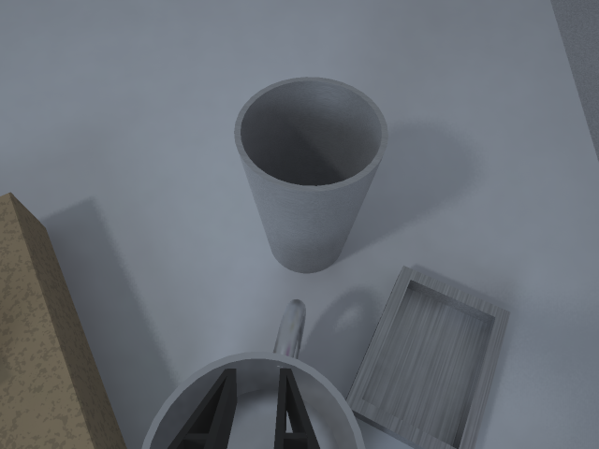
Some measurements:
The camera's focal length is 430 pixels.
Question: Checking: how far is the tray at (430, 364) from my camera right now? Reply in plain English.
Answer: Relative to the camera, the tray at (430, 364) sits at a depth of 0.253 meters.

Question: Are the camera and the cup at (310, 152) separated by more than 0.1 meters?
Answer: Yes

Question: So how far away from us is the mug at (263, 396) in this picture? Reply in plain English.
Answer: From where the picture was taken, the mug at (263, 396) is about 0.243 meters away.

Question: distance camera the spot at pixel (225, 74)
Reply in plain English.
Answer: The camera is separated from the spot at pixel (225, 74) by 0.388 meters.

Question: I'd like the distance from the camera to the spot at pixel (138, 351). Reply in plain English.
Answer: The distance from the camera to the spot at pixel (138, 351) comes out to 0.259 meters.

